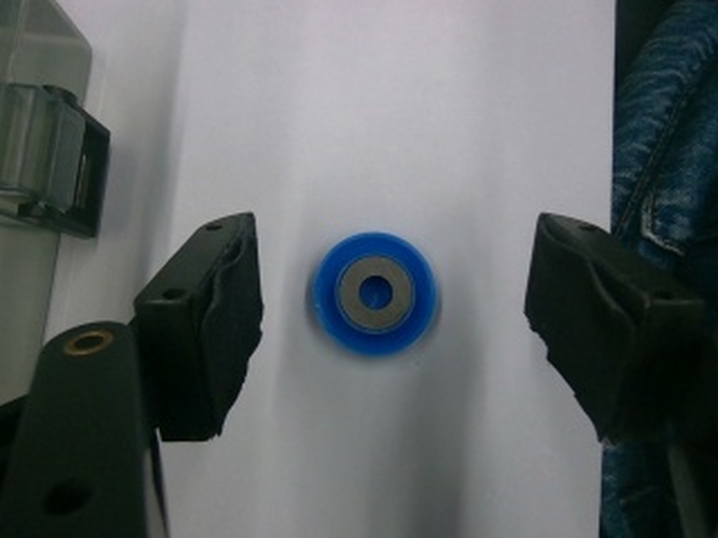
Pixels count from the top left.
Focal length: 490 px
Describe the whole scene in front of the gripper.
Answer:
A round blue object with a grey metallic-looking ring in its middle sits on a plain white surface, between two dark gripper jaws. Blue denim fabric is visible along the right edge, and part of a clear, greyish container with a latch-like piece is at the upper left.
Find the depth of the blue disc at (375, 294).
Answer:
approx. 11.8 cm
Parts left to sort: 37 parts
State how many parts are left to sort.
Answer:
There are 37 parts left to sort.
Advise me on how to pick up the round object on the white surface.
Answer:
Center the open jaws around it and close them gently on opposite sides of its outer rim.
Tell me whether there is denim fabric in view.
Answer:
Yes, blue denim fabric is visible along the right side.
